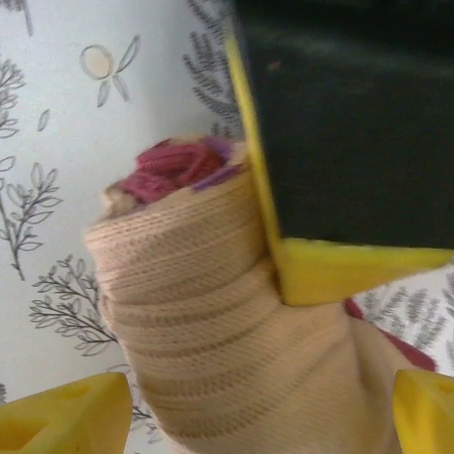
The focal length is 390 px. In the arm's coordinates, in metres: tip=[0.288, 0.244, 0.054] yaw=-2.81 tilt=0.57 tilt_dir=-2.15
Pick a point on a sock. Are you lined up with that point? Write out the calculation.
Sock: at (265, 391)
Spot straight below the gripper: (262, 390)
Gap right in the image ~ -0.003 m
Gap up in the image ~ 0.003 m
Image right, in the arm's axes = (cos(yaw), sin(yaw)) = (cos(-2.81), sin(-2.81)) = (-0.946, -0.326)
Image up, in the arm's axes = (-sin(yaw), cos(yaw)) = (0.326, -0.946)
Move = gap right * image right + gap up * image up = -0.003 * (-0.946, -0.326) + 0.003 * (0.326, -0.946) = (0.004, -0.002) m
Goal = tip + move = (0.288, 0.244) + (0.004, -0.002) = (0.292, 0.242) m
Length of the move = sqrt(0.004**2 + (-0.002)**2) = 0.004 m
Lined up (within 0.02 m)? 0.004 < 0.02, so yes
